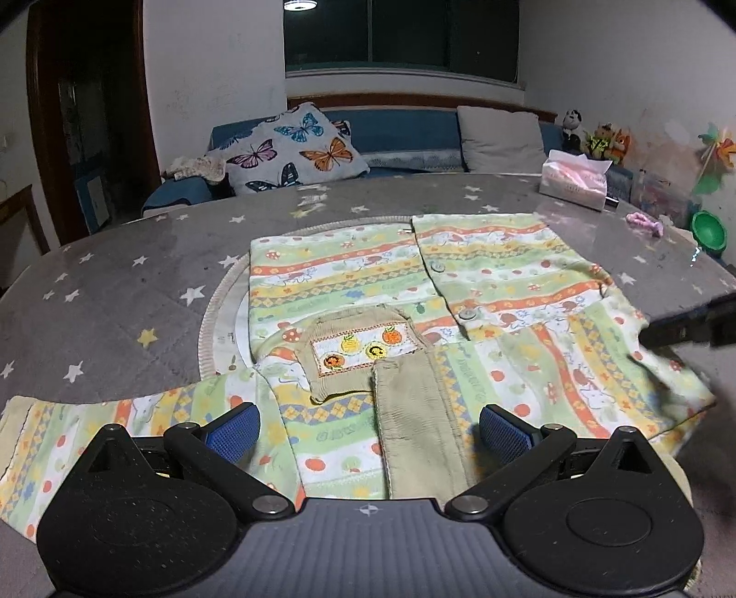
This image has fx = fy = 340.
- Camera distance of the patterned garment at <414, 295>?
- 0.271 metres.
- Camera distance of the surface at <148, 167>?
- 1.515 metres.
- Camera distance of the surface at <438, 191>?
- 0.483 metres.
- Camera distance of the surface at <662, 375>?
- 0.181 metres.
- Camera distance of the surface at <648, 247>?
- 0.376 metres.
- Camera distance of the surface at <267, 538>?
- 0.049 metres.
